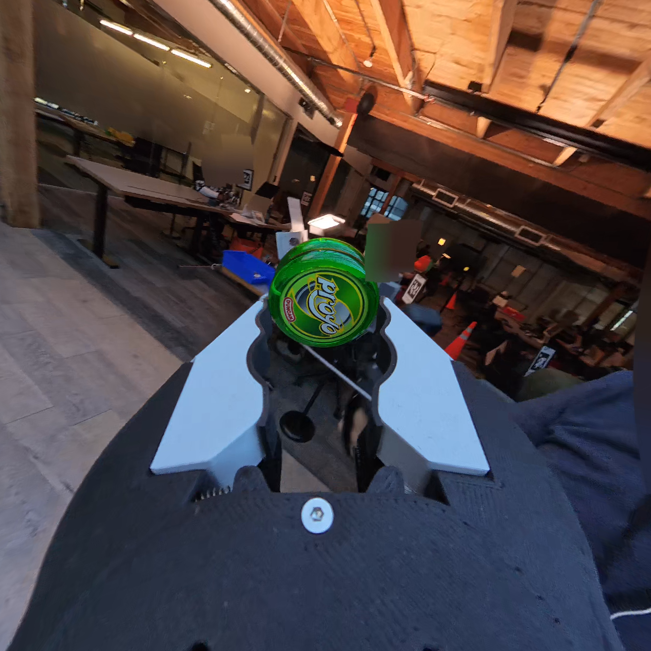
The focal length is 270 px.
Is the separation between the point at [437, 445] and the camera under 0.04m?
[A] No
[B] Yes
A
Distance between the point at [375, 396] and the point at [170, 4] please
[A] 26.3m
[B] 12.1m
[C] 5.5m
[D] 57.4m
C
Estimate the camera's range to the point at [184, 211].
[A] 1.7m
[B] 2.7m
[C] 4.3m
B
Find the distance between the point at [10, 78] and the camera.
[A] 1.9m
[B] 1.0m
A
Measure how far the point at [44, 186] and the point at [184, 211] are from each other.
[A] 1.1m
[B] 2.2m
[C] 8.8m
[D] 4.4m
B
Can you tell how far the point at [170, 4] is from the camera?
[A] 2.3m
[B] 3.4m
B
